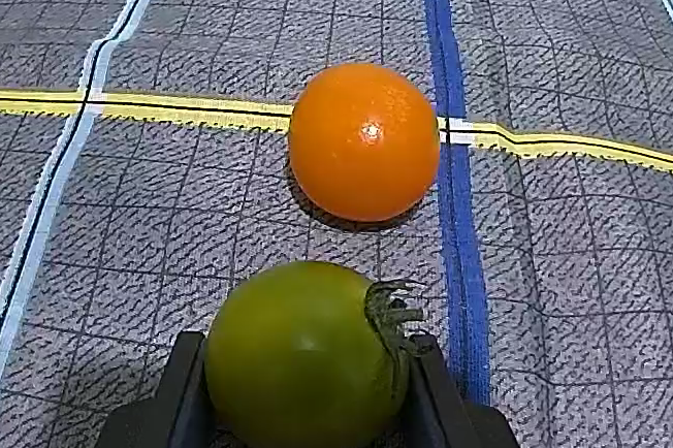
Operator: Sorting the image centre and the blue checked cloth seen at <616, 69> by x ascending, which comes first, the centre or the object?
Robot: the centre
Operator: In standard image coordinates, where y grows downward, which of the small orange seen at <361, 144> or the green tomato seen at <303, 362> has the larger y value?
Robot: the green tomato
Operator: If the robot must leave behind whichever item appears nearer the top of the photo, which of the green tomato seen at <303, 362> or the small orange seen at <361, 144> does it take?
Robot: the green tomato
